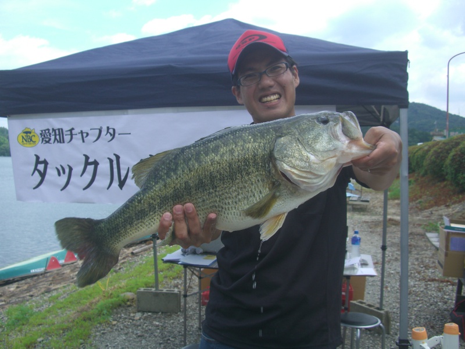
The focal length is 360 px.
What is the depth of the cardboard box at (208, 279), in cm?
567.6
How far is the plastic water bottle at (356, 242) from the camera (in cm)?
491.4
